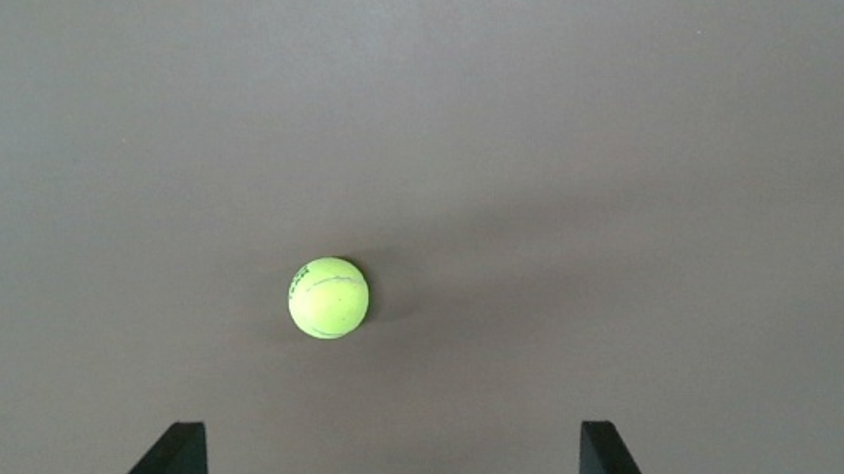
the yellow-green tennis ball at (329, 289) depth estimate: 51 centimetres
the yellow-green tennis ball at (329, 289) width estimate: 6 centimetres
